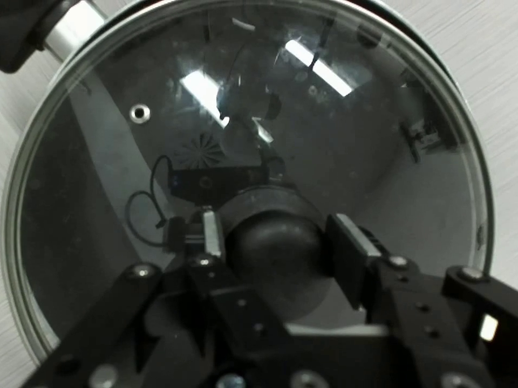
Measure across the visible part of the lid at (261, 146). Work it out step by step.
Real size ~ 24.9 cm
Edges: (5, 198), (465, 106)
Size in the image = sqrt((465 - 5)**2 + (198 - 106)**2) = 469 px
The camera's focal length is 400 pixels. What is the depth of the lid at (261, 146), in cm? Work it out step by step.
Distance from the camera = focal length * real size / size in the image = 400 * 24.9 / 469 = 21.2 cm
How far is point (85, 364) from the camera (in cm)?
8.5
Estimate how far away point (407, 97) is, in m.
0.210
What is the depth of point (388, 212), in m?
0.219
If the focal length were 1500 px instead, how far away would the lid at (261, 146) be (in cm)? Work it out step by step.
Distance from the camera = focal length * real size / size in the image = 1500 * 24.9 / 469 = 79.6 cm
